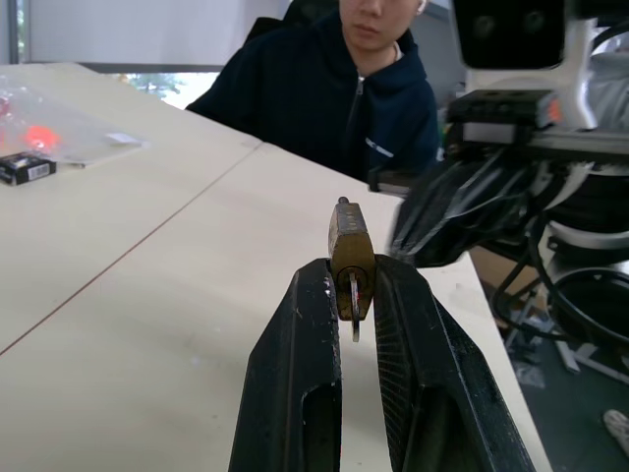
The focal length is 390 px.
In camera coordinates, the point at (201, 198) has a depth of forty-five centimetres.
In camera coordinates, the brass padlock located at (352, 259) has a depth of nine centimetres.
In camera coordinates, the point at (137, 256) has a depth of thirty-three centimetres.
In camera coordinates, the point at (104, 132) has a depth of fifty centimetres.
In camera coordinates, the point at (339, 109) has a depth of eighty-two centimetres.
